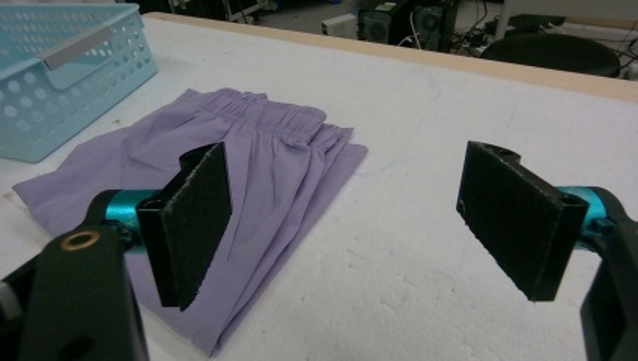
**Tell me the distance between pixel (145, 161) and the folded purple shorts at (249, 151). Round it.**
Approx. 3 inches.

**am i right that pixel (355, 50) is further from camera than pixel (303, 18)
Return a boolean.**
False

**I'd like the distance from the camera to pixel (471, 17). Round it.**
Approx. 82 inches.

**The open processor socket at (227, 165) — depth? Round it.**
Not visible.

